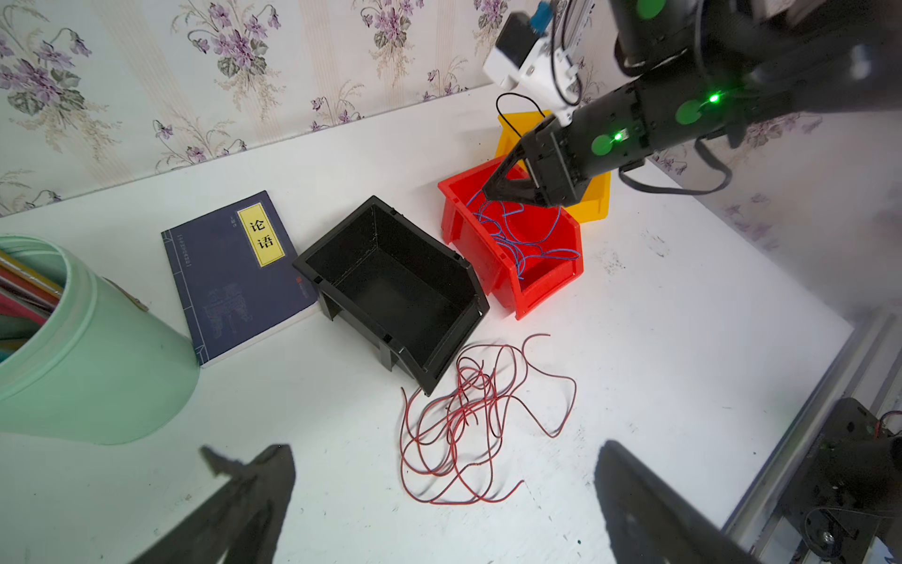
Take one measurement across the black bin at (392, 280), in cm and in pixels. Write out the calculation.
Actual size: about 18.4 cm
Opposite edges: (320, 239), (465, 341)
Size in the image = sqrt((465 - 320)^2 + (341 - 239)^2) = 177 px
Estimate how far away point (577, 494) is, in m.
0.317
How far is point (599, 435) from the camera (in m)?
0.348
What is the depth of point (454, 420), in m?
0.335
